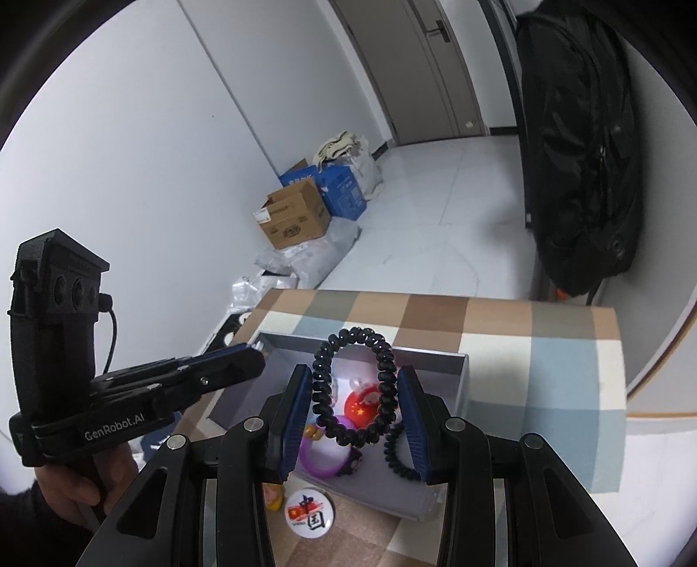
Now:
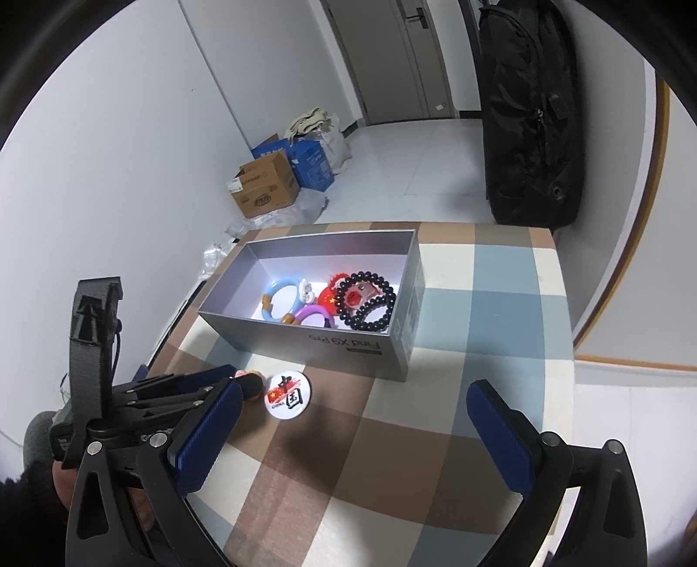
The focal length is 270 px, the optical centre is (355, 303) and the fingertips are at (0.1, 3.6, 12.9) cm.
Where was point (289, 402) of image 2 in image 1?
[310, 523]
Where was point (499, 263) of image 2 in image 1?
[559, 366]
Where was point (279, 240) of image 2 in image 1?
[298, 338]
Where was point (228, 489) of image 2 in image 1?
out of view
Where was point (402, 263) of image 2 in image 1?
[451, 390]
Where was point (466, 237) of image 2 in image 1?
[521, 326]
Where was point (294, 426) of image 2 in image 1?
[315, 548]
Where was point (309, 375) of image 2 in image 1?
[332, 497]
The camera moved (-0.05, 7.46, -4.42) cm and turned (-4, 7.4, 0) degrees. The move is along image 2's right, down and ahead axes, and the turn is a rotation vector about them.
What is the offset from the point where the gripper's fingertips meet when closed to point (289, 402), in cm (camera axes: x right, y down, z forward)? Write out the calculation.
Match in image 1: (310, 523)
Lens distortion: too large to triangulate
Depth by eye ≈ 19.8 cm
Right of the camera ≈ -5.2 cm
Down from the camera ≈ 7.8 cm
Offset = (right, down, depth) - fingertips = (-5.2, 7.8, 19.8) - (0.1, 3.6, 12.9) = (-5.3, 4.2, 6.9) cm
Between the fingers? no
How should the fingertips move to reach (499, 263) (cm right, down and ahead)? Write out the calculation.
Match in image 1: (559, 366)
Lens distortion: too large to triangulate
Depth by eye ≈ 22.8 cm
Right of the camera ≈ 13.7 cm
Down from the camera ≈ -3.8 cm
Offset = (right, down, depth) - fingertips = (13.7, -3.8, 22.8) - (0.1, 3.6, 12.9) = (13.6, -7.4, 9.9) cm
Between the fingers? no
